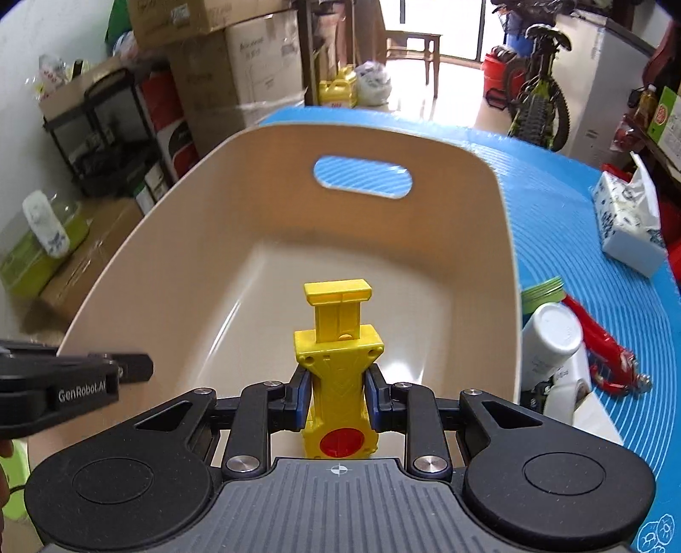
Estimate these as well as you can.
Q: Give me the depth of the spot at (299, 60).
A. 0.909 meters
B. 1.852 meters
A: A. 0.909 meters
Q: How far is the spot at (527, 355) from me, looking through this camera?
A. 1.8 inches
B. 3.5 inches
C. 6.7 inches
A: C. 6.7 inches
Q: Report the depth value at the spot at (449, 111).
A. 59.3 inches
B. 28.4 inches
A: A. 59.3 inches
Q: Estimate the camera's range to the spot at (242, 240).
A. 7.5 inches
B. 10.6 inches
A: B. 10.6 inches
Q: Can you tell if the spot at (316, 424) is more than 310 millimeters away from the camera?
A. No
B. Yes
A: A. No
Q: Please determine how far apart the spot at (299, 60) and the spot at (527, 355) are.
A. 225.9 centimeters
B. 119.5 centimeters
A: B. 119.5 centimeters
